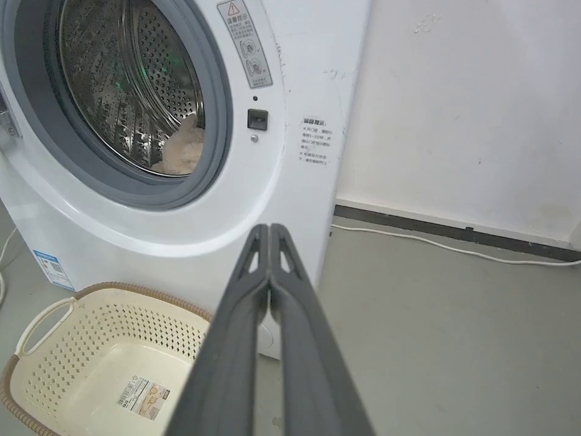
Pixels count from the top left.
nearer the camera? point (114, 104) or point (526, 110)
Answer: point (114, 104)
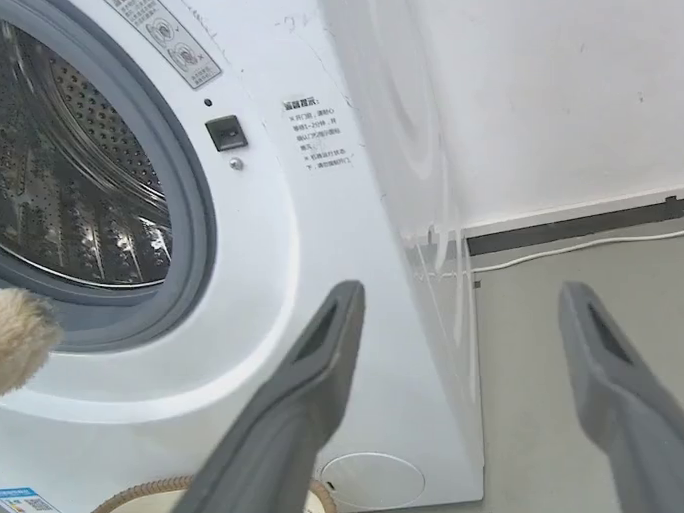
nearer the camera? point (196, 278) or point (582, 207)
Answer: point (196, 278)
